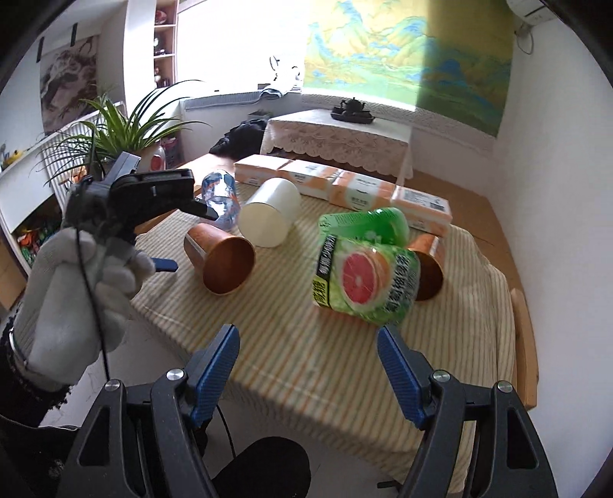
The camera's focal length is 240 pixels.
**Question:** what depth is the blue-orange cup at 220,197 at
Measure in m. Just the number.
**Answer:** 0.323

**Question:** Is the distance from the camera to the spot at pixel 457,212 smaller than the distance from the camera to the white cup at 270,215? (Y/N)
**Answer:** N

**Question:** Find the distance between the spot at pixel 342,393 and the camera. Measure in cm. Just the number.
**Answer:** 19.8

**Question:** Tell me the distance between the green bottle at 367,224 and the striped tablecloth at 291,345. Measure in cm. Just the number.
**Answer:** 17.8

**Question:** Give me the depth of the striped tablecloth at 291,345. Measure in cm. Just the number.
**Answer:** 23.4

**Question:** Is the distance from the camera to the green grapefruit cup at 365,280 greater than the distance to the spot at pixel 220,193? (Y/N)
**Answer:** N

